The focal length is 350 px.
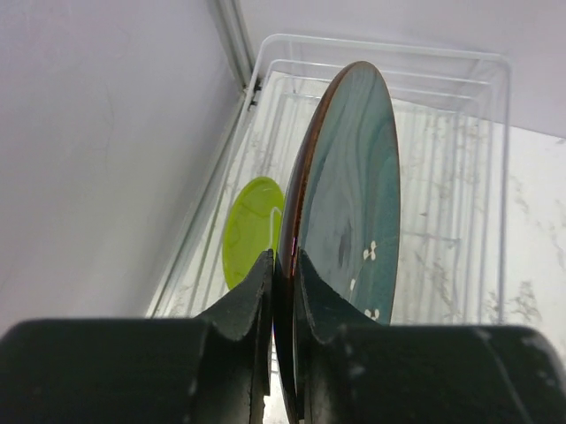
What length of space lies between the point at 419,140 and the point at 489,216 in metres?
0.14

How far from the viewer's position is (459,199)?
1.573 feet

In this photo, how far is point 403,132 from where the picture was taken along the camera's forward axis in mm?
517

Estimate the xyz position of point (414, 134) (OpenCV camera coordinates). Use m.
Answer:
(0.188, -0.117, 0.515)

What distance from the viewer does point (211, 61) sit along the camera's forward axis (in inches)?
19.29

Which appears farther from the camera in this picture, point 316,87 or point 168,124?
point 316,87

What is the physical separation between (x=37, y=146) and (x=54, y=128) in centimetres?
2.1

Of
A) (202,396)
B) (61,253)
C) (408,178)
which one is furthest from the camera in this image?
(408,178)

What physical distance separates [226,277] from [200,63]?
0.968ft

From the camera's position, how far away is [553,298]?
1.412 feet

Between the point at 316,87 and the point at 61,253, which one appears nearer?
the point at 61,253

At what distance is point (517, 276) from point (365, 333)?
1.655 feet

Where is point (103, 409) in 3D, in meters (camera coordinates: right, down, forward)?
(-0.016, 0.017, 0.029)

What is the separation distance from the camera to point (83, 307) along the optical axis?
386 millimetres

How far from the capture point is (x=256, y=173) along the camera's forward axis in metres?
0.52

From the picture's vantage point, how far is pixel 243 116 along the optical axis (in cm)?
55.0

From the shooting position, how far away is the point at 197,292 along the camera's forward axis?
0.48m

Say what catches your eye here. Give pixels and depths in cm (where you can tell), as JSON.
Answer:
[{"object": "clear dish rack", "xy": [459, 177]}, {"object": "dark teal-blue plate", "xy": [354, 177]}, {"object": "lime-green plate", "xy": [252, 225], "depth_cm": 40.6}]
